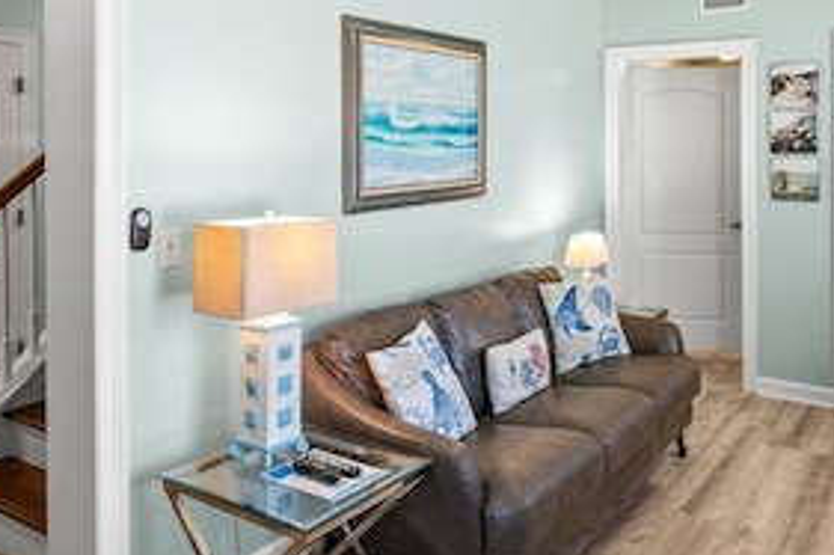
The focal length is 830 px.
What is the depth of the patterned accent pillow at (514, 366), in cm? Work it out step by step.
Edge pixels: (485, 385), (550, 359)
True span ~ 29.7 cm
Span in the image = sqrt((550 - 485)**2 + (385 - 359)**2) = 70 px
Depth = focal length * true span / span in the image = 830 * 29.7 / 70 = 352.2 cm
